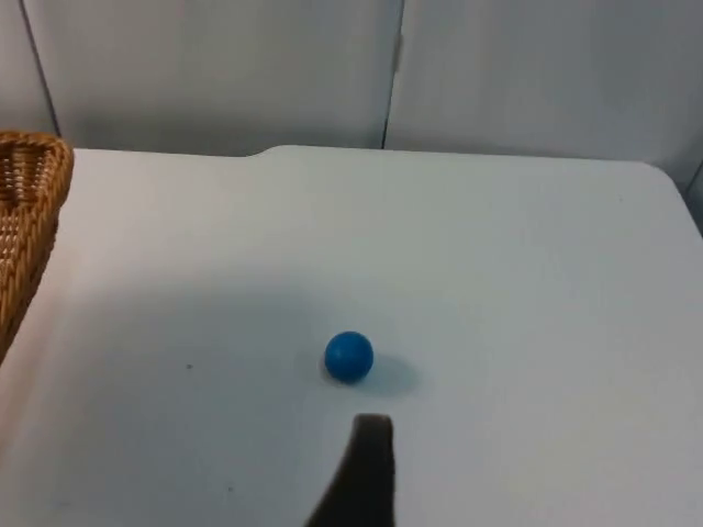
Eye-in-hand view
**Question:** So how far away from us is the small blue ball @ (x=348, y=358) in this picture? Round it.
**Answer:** 56 cm

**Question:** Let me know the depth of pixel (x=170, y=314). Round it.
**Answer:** 63 cm

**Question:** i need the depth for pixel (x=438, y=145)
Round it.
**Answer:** 86 cm

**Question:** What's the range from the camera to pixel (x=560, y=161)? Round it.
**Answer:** 84 cm

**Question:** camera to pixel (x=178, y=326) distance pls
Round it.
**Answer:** 62 cm

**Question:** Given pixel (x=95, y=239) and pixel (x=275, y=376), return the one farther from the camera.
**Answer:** Pixel (x=95, y=239)

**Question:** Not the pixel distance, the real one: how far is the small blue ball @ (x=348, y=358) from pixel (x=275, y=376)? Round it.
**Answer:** 7 cm

